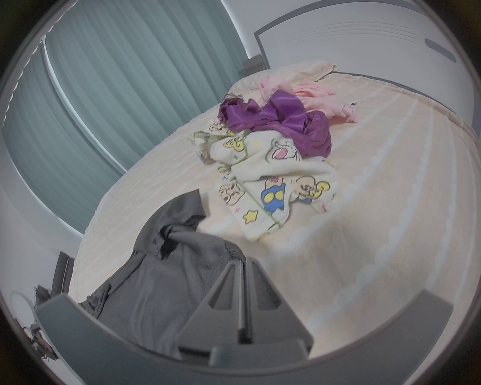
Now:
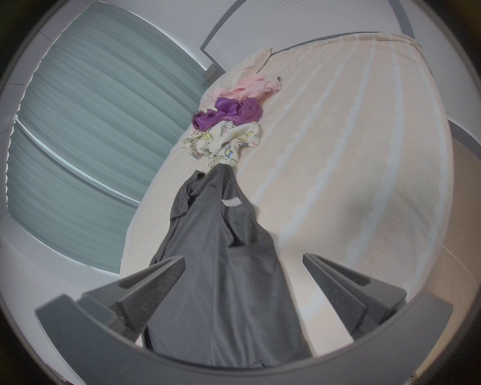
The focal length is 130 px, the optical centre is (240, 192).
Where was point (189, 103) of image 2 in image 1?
[218, 86]
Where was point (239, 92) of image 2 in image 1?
[306, 98]
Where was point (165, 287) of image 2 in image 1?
on the gripper
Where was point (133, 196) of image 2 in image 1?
[121, 162]
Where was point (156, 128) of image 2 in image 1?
[172, 98]
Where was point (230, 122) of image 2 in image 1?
[289, 142]
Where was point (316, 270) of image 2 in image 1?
on the gripper
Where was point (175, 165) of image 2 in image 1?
[174, 152]
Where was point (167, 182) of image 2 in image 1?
[157, 171]
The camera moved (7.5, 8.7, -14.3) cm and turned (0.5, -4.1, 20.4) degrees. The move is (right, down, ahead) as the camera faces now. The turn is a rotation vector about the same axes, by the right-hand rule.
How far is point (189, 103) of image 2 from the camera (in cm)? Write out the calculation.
Same point in image 1: (218, 86)
Lens distortion: too large to triangulate
Depth by eye ≈ 128.0 cm
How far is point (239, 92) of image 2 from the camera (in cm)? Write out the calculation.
Same point in image 1: (306, 98)
Lens distortion: too large to triangulate
Depth by eye ≈ 33.8 cm
